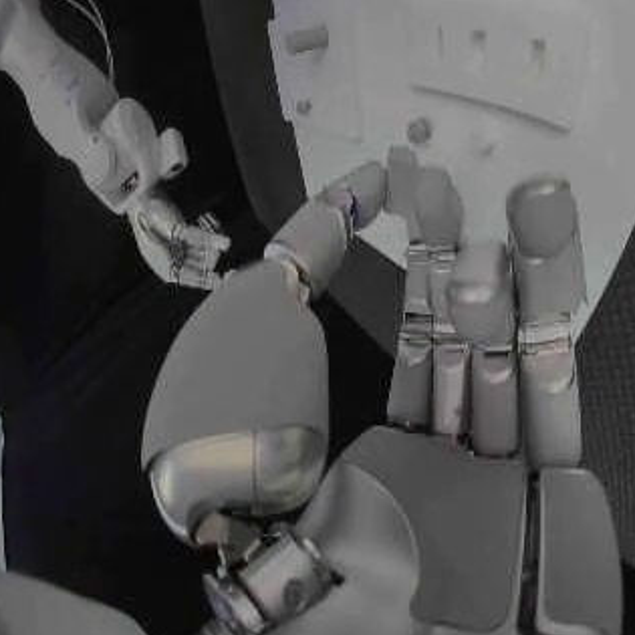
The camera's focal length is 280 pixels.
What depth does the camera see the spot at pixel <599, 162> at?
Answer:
80 millimeters.
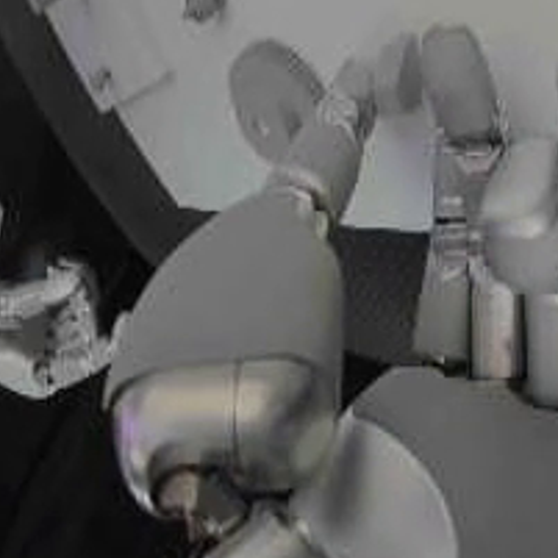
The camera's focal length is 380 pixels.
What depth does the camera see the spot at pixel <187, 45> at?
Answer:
208 millimeters.
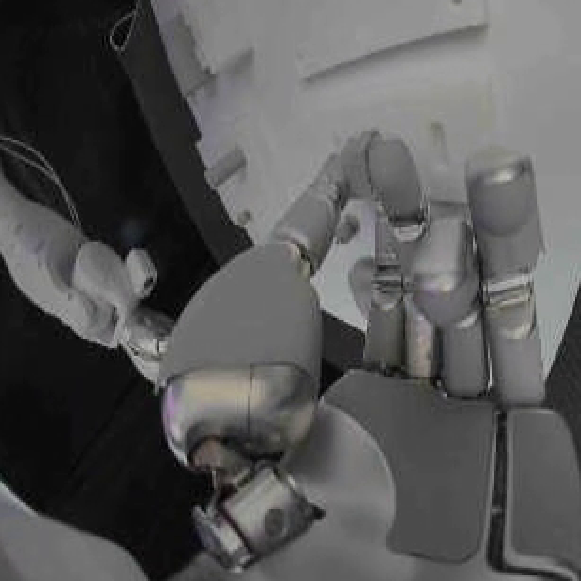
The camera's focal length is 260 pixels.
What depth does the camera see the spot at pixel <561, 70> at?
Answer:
39 millimeters.
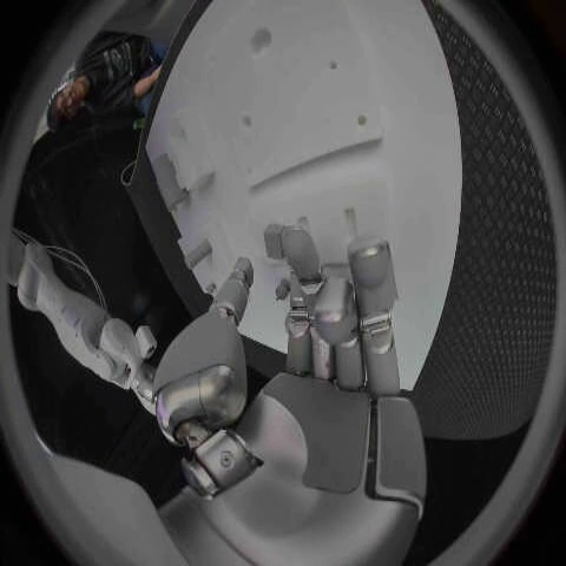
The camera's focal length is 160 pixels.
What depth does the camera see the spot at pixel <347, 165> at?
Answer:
89 millimeters.
